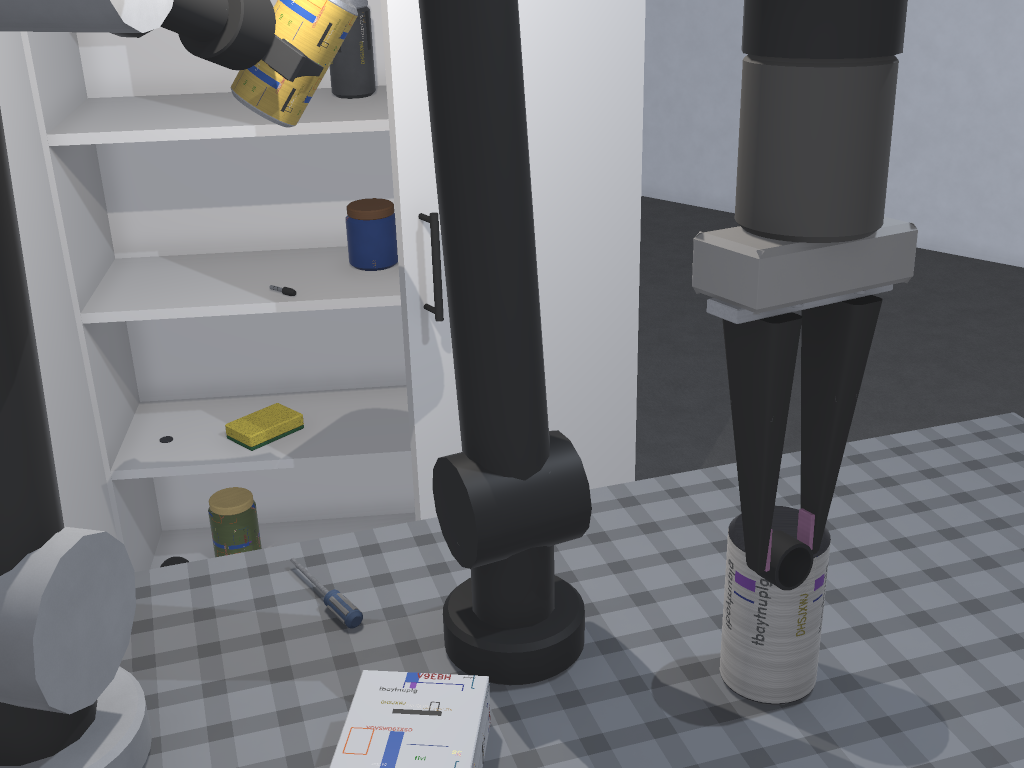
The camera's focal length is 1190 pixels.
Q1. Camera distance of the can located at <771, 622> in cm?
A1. 77.3

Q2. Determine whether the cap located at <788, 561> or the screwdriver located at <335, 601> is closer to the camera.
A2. cap

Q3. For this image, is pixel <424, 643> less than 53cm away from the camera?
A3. no

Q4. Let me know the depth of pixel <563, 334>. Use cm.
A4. 171.1

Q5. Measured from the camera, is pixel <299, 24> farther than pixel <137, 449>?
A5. no

